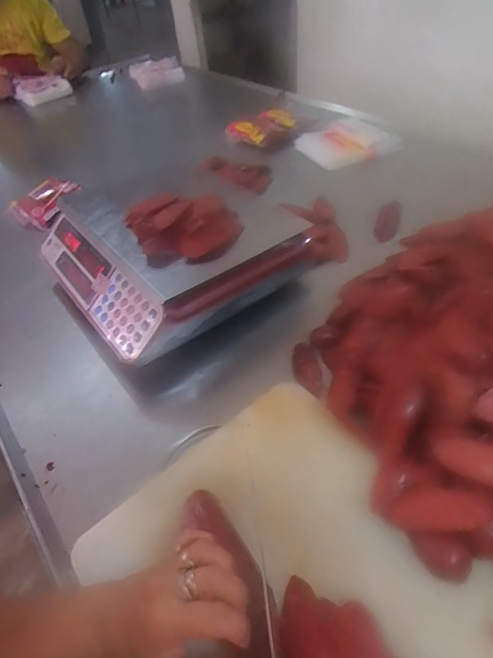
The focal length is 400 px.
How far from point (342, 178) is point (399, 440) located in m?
0.750

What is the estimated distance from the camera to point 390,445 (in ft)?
1.321

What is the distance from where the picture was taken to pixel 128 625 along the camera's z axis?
279mm

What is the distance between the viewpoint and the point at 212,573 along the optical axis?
0.939 ft

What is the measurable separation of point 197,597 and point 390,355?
325 millimetres

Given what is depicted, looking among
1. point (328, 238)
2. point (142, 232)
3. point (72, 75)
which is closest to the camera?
point (142, 232)

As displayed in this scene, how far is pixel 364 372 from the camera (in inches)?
18.81

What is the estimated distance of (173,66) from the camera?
1743mm

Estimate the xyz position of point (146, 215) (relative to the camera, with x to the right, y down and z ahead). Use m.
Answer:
(-0.145, -0.165, 0.576)

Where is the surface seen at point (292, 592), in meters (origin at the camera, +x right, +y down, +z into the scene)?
(0.039, 0.223, 0.334)

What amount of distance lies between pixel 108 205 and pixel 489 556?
66.8 cm

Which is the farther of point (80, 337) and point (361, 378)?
point (80, 337)

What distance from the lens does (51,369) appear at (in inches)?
23.05

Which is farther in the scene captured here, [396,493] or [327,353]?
[327,353]

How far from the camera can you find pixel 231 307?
57.4 centimetres

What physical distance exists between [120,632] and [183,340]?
0.324 metres

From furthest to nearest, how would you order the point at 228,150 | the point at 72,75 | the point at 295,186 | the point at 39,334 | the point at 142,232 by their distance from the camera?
the point at 72,75, the point at 228,150, the point at 295,186, the point at 39,334, the point at 142,232

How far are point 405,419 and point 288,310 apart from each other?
0.935ft

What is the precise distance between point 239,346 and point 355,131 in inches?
28.26

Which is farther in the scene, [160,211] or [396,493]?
[160,211]

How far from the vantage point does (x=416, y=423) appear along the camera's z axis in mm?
393

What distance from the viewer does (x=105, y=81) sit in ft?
6.193

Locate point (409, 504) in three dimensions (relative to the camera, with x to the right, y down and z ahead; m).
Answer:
(0.151, 0.162, 0.366)
